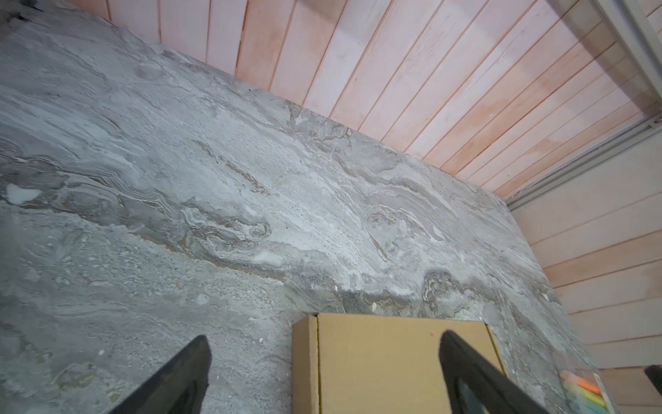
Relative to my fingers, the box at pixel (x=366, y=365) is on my right.
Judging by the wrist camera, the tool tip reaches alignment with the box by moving down.
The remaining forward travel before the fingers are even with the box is 7.7 cm.
